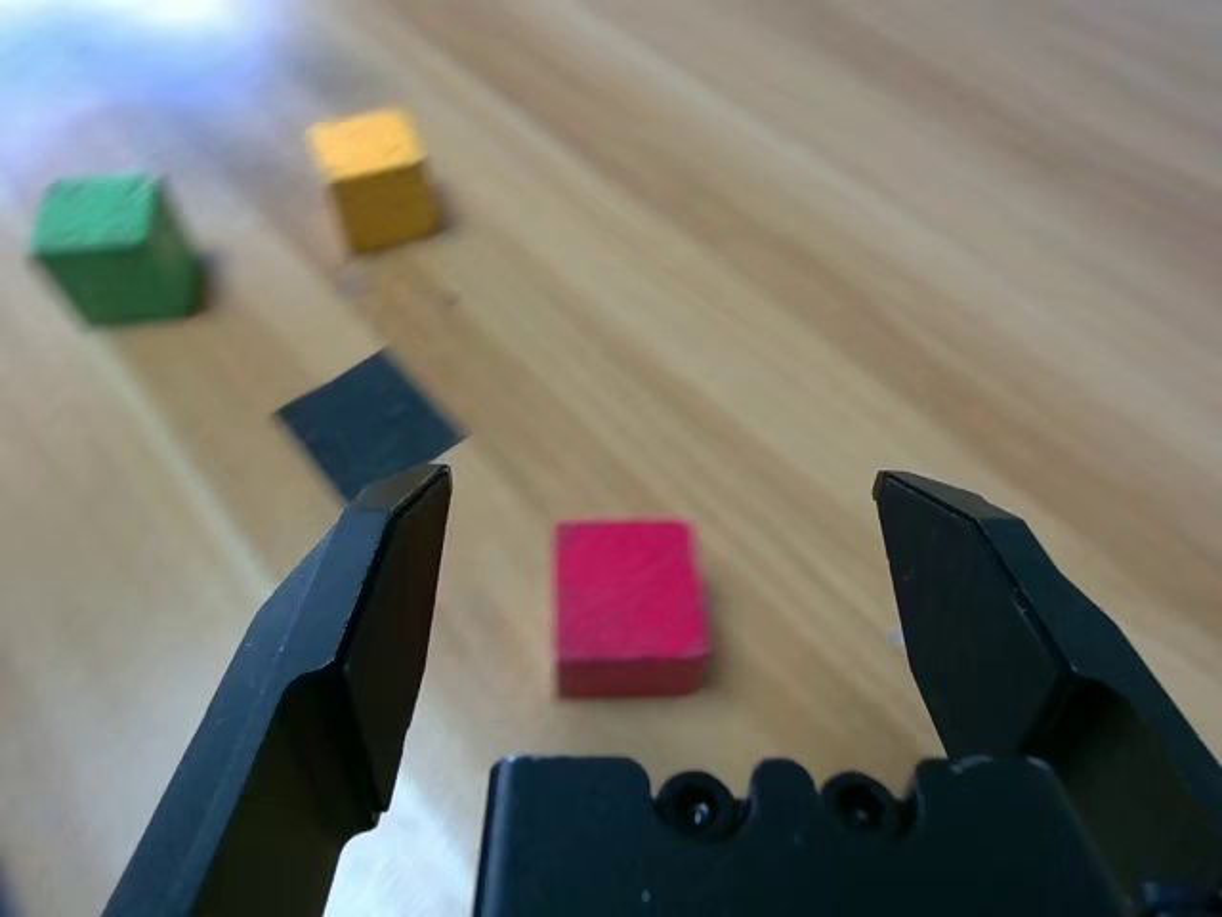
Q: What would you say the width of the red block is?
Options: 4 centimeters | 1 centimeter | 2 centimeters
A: 4 centimeters
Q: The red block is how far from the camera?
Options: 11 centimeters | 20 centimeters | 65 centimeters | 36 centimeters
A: 20 centimeters
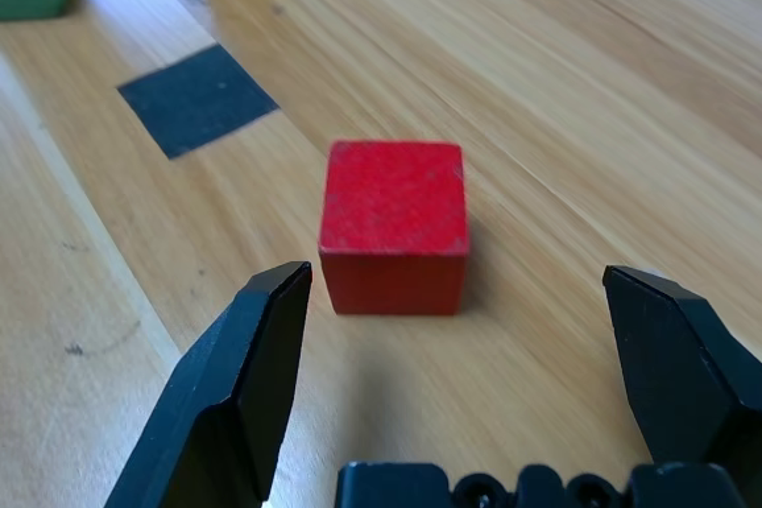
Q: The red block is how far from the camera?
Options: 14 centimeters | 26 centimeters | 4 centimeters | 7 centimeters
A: 14 centimeters
